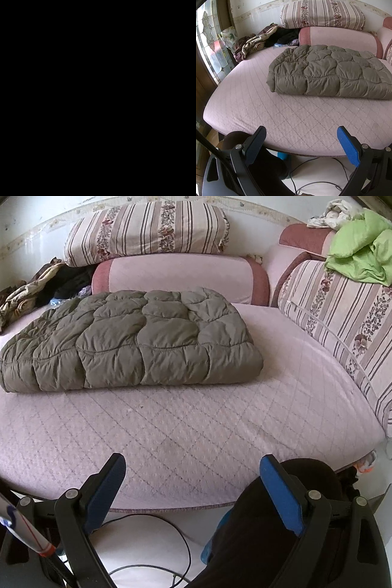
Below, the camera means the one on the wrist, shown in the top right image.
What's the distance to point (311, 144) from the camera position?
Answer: 0.240 m
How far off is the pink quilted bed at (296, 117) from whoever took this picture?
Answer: 0.291 m
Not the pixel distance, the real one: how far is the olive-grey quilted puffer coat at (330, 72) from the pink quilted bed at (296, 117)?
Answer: 0.179 m
